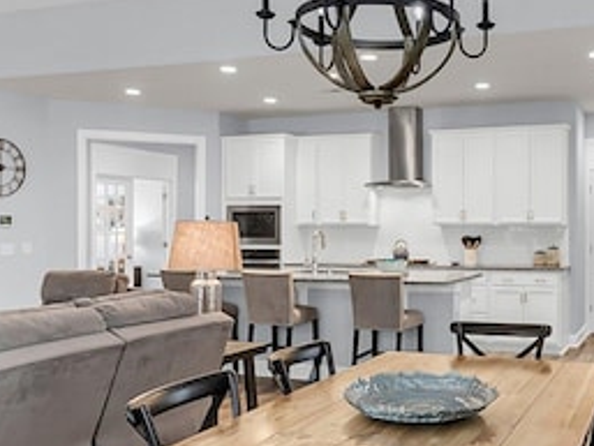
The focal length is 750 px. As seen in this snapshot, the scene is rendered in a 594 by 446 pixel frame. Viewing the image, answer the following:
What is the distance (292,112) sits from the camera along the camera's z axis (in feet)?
27.5

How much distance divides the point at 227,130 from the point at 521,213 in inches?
134

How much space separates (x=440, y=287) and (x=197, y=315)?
93.2 inches

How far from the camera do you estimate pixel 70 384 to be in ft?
9.61

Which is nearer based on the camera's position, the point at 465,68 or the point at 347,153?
the point at 465,68

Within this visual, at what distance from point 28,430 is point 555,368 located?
1.90 metres

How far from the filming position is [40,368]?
2.78m

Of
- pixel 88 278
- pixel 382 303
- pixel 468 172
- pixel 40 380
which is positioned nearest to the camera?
pixel 40 380

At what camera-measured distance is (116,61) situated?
20.0 ft

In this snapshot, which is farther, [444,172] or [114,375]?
[444,172]

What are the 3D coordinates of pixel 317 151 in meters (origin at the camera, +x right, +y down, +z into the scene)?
(0.27, -0.78, 8.31)

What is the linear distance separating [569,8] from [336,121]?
4195 millimetres

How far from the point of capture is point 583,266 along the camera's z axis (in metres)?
7.81

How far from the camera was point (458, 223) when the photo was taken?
298 inches

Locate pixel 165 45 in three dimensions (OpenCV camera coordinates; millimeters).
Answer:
(-945, -1333, 5884)

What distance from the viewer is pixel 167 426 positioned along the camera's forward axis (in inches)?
146

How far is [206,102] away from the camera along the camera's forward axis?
7729mm

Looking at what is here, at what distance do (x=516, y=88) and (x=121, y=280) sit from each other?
12.2ft

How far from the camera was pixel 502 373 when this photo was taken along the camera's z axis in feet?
8.64

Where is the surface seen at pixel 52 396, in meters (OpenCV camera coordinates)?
(-0.85, 0.62, 2.86)

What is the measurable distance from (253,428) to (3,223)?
582 centimetres

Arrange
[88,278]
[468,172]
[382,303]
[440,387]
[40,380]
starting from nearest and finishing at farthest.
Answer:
[440,387]
[40,380]
[382,303]
[88,278]
[468,172]

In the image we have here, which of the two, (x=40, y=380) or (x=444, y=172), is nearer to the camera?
(x=40, y=380)
